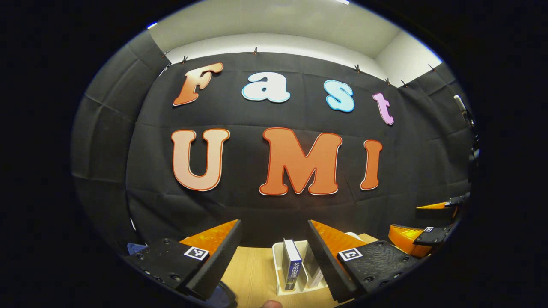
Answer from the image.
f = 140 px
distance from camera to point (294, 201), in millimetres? 593
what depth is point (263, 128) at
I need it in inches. 23.5
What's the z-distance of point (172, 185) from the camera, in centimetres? 56.8
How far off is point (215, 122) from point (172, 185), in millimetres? 439
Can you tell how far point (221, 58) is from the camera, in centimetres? 63.5
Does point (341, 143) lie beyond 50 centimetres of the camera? Yes
